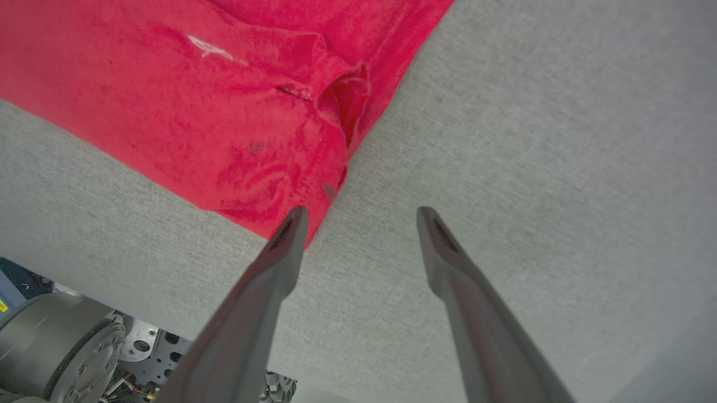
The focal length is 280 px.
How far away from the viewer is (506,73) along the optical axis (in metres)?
0.129

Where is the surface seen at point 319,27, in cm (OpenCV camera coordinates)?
(-1.6, -7.3, 11.8)

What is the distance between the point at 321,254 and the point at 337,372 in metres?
0.101

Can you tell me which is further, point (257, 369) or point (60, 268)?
point (60, 268)

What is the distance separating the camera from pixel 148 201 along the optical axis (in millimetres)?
147

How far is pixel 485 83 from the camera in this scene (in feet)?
0.426

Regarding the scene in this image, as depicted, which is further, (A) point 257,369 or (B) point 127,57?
(B) point 127,57

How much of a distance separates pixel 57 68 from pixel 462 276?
19.2 cm

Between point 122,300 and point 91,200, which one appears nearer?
point 91,200

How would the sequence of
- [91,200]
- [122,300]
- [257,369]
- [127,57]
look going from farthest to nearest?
[122,300] > [91,200] > [127,57] > [257,369]

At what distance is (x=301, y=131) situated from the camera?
129 millimetres

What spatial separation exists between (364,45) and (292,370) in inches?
8.46

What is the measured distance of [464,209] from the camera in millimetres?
150

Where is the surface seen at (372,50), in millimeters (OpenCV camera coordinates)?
(7, -65, 122)

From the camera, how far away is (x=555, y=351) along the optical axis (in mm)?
189

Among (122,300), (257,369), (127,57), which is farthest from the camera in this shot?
(122,300)

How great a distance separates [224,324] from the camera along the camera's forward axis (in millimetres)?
63

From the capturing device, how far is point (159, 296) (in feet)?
0.582

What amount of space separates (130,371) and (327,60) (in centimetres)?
66.3

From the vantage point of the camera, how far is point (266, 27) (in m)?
0.115

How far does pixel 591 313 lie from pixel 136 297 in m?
0.306

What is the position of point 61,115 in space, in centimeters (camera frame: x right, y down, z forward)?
(-14.3, -4.0, 12.7)

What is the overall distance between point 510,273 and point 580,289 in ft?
0.171
